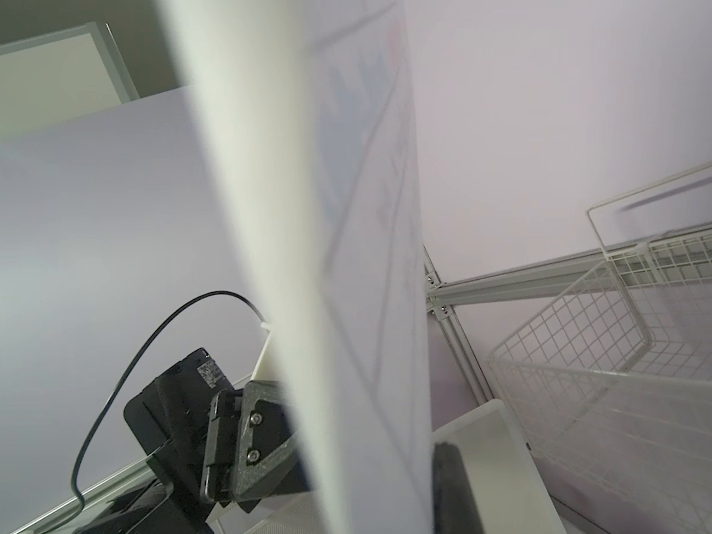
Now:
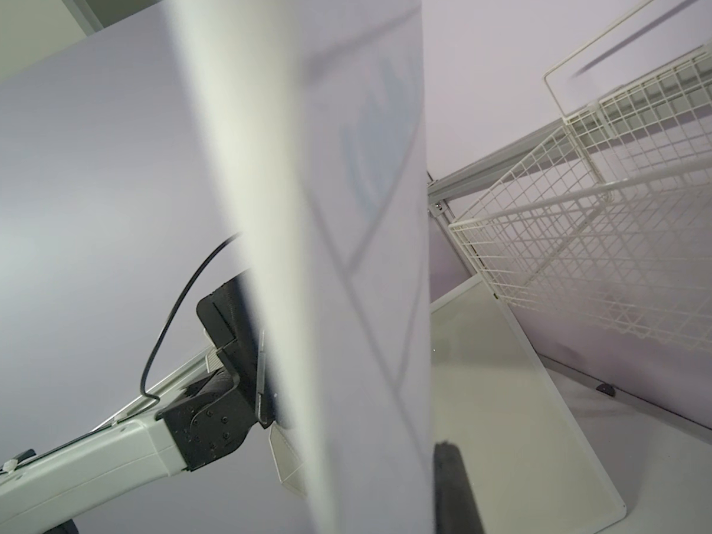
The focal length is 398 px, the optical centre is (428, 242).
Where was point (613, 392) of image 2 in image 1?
out of view
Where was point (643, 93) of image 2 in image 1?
[701, 246]
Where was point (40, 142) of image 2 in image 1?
[46, 197]
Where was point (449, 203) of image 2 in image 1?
[455, 308]
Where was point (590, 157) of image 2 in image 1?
[632, 296]
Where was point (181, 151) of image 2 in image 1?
[190, 223]
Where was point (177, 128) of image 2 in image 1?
[191, 200]
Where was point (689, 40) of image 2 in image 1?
out of view
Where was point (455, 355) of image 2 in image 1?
hidden
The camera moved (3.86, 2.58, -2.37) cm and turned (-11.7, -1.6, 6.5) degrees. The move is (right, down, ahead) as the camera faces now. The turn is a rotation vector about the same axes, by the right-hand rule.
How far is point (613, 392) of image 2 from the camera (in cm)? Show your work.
Same point in image 1: out of view, so can't triangulate
Depth ≈ 63.0 cm
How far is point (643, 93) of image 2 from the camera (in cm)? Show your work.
Same point in image 1: (701, 246)
Lens distortion: small, but non-square pixels can throw off triangulation
Depth ≈ 28.7 cm
